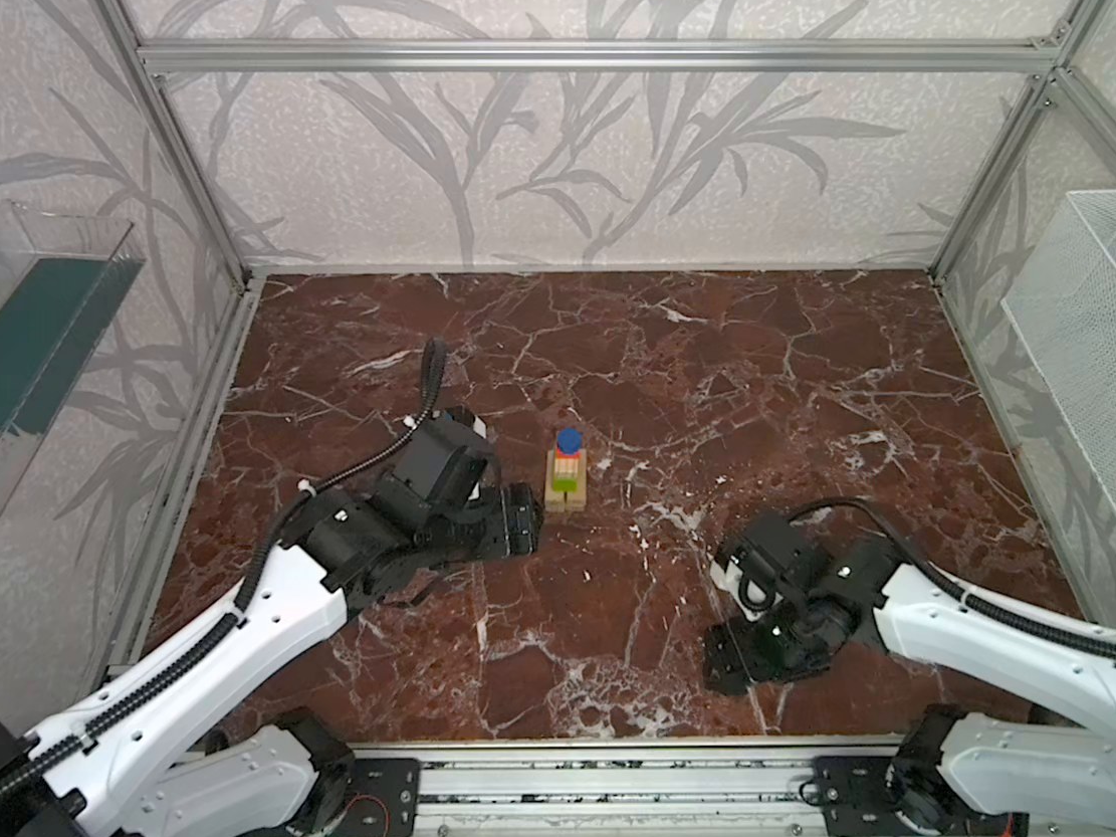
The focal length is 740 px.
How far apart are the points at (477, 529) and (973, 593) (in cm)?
40.0
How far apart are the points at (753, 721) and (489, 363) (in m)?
0.587
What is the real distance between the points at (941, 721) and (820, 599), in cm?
18.8
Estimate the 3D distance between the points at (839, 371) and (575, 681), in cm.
59.9
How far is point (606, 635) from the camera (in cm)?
86.6
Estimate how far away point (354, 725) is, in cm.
80.1
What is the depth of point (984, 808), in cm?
62.0
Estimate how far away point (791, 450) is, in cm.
102.4
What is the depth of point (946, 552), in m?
0.930
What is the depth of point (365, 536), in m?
0.532
